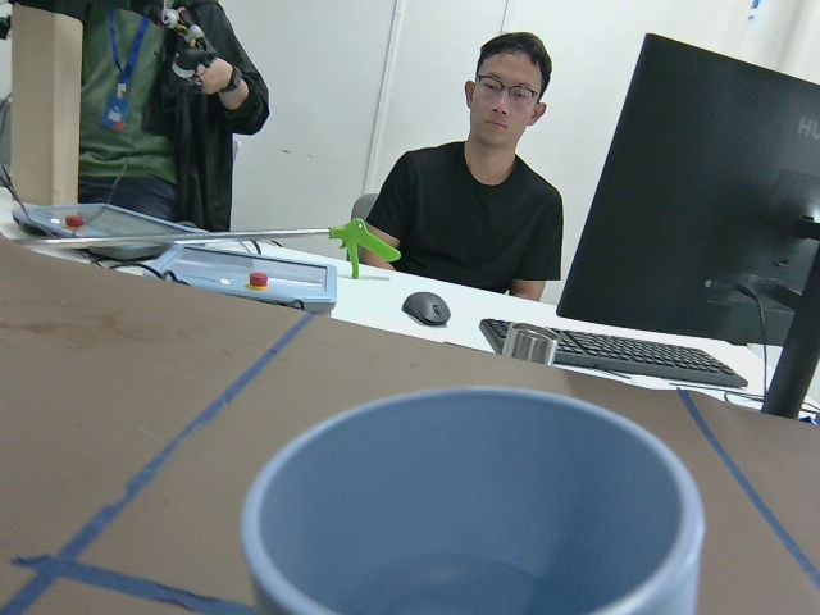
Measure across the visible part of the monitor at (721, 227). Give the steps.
Physical size ~ 30.9 cm
Edge pixels: (687, 334), (773, 71)
Size in pixels = sqrt((773 - 687)**2 + (334 - 71)**2) = 277 px
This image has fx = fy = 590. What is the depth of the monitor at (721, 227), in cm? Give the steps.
Distance from the camera = focal length * physical size / size in pixels = 590 * 30.9 / 277 = 65.8 cm
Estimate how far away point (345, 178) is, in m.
2.516
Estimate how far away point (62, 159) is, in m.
1.301
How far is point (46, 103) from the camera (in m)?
1.237
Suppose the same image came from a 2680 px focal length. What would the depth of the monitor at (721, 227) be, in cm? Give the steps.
Distance from the camera = focal length * physical size / size in pixels = 2680 * 30.9 / 277 = 299.0 cm
